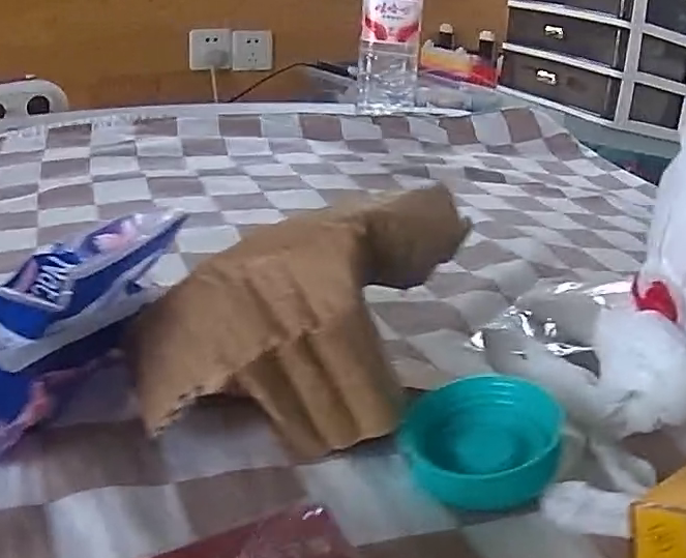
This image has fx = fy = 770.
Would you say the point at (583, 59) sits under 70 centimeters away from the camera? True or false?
False

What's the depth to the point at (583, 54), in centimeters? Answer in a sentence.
Along the camera's viewing axis, the point at (583, 54) is 127.8 centimeters out.

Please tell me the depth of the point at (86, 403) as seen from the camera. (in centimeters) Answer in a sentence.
Relative to the camera, the point at (86, 403) sits at a depth of 25.1 centimeters.

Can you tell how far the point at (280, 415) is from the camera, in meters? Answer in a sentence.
From the viewpoint of this photo, the point at (280, 415) is 0.231 meters away.

